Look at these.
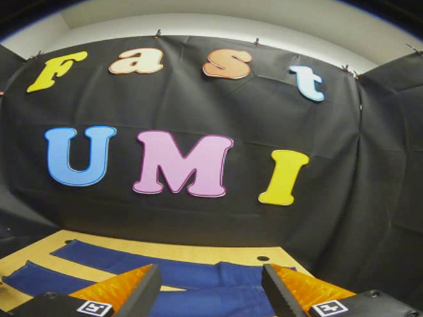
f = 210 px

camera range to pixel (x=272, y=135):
78.6 centimeters
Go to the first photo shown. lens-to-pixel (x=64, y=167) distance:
65.9 centimeters
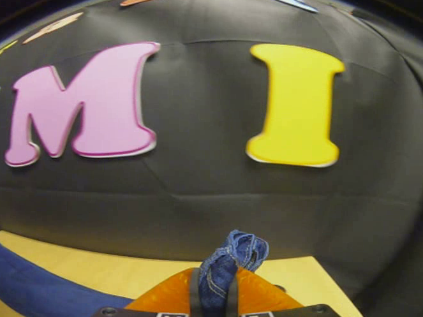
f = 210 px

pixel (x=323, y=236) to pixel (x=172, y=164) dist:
40.4 centimeters
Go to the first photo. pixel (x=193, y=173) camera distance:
77.1 centimeters
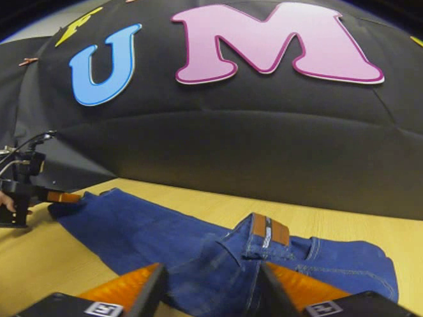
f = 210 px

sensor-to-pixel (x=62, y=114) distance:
64.1 centimeters
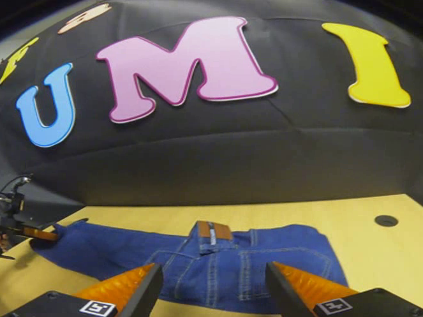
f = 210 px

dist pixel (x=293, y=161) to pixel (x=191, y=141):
22.8 centimeters
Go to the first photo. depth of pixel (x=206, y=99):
76.0 centimeters
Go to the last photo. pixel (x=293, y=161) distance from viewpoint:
41.6 centimeters
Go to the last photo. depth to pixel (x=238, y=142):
42.4 centimeters
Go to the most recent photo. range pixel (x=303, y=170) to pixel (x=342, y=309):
40.2 centimeters
